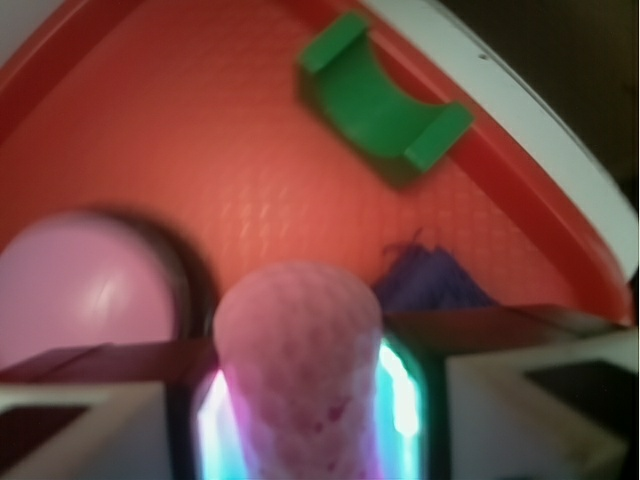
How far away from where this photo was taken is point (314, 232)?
0.14 meters

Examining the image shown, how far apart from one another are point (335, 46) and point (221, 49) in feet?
0.20

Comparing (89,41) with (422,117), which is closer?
(422,117)

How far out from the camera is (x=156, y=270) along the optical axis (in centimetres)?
10.9

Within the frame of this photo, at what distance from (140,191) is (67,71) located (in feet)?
0.23

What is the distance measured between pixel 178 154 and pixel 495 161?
0.13m

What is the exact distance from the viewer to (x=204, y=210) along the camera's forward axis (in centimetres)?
14.2

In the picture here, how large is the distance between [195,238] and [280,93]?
74mm

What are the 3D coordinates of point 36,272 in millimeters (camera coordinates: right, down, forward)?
(-91, 9, 107)

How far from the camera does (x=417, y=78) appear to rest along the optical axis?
130mm

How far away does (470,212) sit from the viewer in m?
0.14

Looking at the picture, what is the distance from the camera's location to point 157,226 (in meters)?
0.14

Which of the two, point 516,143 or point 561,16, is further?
point 561,16

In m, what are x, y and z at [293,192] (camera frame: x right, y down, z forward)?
(-0.005, -0.023, 0.142)

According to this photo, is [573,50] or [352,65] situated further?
[573,50]

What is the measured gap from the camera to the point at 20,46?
0.13 m

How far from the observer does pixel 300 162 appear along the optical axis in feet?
0.47

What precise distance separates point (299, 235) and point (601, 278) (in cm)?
13.2

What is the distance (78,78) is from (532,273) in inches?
8.95

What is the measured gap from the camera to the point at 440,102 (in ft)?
0.42

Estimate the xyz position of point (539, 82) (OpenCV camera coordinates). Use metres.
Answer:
(0.117, -0.081, 0.153)
